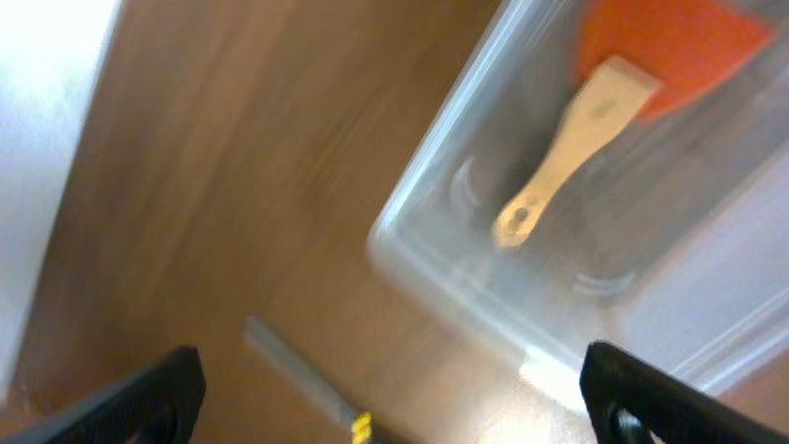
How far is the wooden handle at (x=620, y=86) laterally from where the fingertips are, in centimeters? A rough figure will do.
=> right 14 cm
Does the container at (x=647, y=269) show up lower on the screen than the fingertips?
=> no
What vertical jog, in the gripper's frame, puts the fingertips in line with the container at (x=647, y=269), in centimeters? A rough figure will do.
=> down 8 cm
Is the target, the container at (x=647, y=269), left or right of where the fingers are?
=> right
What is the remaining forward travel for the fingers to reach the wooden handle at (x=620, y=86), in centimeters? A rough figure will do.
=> 19 cm
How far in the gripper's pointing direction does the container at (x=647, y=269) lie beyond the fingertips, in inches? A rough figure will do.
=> 7 in
